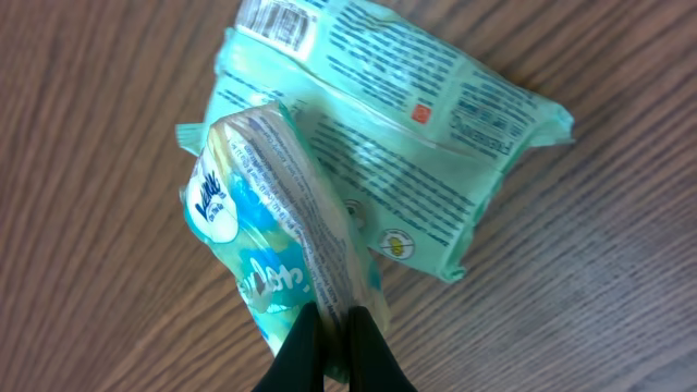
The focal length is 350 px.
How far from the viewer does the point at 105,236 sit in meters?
0.187

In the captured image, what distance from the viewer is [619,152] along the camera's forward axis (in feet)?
0.404

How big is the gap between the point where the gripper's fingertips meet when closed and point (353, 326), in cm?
1.9

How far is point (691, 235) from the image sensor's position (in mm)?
126

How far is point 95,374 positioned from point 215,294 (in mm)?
118

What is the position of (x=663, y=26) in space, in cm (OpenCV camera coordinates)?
(10.0, -5.3, 11.1)

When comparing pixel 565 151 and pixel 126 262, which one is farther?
pixel 126 262

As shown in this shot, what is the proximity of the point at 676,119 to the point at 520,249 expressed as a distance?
0.067 metres

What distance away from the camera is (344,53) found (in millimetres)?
114

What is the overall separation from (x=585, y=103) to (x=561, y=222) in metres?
0.044

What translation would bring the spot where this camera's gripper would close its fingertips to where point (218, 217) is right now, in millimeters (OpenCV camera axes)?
(-34, -29, 2)

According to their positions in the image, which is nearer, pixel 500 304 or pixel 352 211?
pixel 352 211

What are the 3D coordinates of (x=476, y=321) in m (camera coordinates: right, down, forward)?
(0.057, 0.056, 0.154)

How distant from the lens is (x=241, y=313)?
0.182m

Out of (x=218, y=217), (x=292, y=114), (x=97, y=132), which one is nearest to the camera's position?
(x=218, y=217)

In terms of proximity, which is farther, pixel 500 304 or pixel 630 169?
pixel 500 304

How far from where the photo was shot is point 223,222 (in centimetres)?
9.6

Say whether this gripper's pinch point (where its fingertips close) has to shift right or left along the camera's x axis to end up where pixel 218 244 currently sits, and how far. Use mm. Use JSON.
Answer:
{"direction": "left", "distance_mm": 36}

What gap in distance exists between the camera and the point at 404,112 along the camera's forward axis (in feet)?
0.366

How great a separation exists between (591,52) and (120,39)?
18.4cm

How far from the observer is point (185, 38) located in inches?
5.74

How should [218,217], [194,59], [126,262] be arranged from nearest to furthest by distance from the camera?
[218,217] < [194,59] < [126,262]

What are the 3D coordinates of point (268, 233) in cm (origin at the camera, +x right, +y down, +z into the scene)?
(-1.9, 1.0, 9.0)

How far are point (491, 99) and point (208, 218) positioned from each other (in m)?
0.089

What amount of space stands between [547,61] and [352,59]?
0.067 metres

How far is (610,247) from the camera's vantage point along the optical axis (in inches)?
5.24

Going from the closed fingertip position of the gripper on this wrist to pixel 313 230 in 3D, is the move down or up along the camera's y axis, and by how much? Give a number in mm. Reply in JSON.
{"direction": "up", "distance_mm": 26}
